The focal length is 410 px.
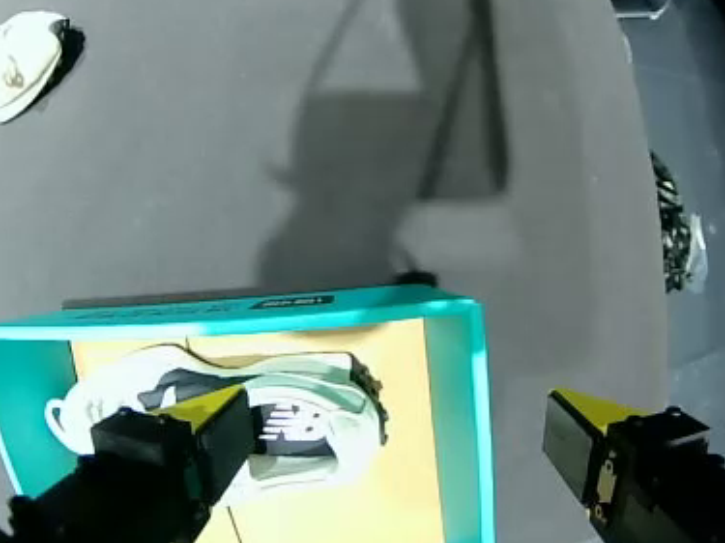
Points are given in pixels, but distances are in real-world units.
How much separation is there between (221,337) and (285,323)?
0.514ft

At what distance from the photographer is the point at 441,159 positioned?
354 mm

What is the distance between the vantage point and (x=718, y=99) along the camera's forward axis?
117.1 cm

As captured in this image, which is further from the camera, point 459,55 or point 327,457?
point 459,55

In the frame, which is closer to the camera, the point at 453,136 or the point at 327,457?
the point at 327,457

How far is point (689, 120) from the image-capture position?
1162 millimetres

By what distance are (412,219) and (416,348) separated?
11.3 cm

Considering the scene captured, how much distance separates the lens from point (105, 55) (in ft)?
1.098

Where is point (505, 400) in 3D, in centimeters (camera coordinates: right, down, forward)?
(13.4, 12.6, 36.3)

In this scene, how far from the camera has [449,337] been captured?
0.267 m

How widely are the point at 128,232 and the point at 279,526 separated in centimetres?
31.7

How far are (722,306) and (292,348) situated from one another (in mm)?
1745

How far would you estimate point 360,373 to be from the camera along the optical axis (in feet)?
1.138

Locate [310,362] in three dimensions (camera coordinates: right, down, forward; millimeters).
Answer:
(-45, 76, 336)

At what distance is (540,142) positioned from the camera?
358 millimetres

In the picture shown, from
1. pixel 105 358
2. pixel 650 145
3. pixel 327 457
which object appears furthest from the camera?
pixel 650 145

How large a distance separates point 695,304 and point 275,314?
1.626 m

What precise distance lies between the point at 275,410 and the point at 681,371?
5.214ft

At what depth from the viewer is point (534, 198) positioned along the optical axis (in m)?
0.359

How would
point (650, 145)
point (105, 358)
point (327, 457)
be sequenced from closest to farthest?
1. point (327, 457)
2. point (105, 358)
3. point (650, 145)

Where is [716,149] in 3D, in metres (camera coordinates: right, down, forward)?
(1.458, -0.497, 1.173)

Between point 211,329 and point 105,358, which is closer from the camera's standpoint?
point 211,329

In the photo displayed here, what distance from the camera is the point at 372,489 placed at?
0.352m
